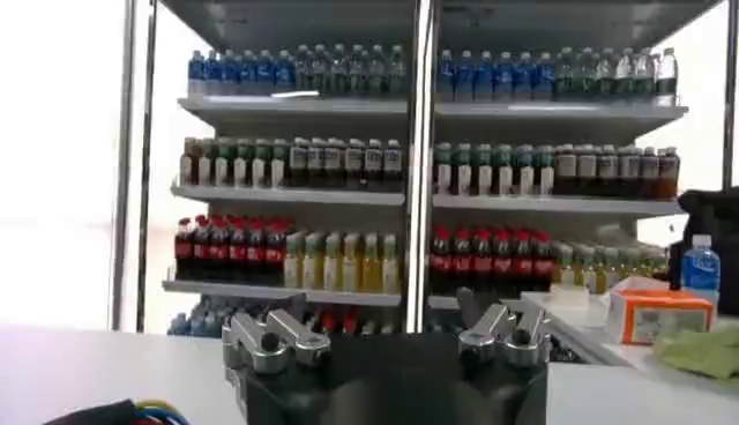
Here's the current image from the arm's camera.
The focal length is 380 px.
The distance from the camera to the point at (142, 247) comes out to 1.34 m.
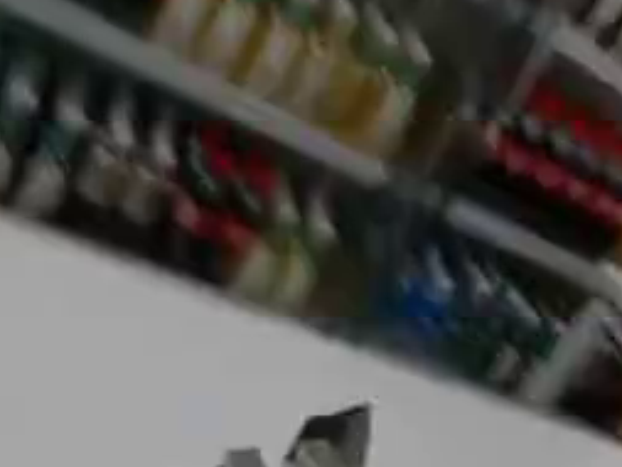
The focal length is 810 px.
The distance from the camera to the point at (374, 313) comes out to 1.39 m.
